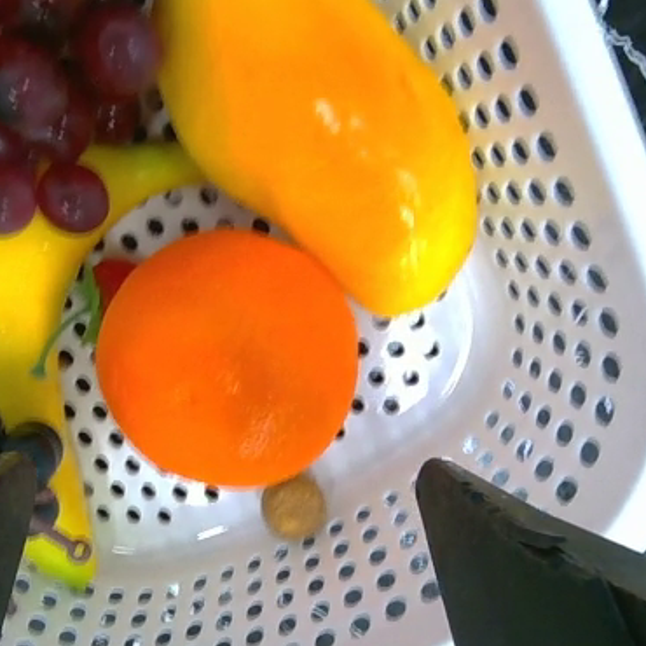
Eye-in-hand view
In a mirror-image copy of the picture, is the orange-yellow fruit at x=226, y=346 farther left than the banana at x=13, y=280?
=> Yes.
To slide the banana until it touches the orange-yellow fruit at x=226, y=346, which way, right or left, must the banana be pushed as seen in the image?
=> Right.
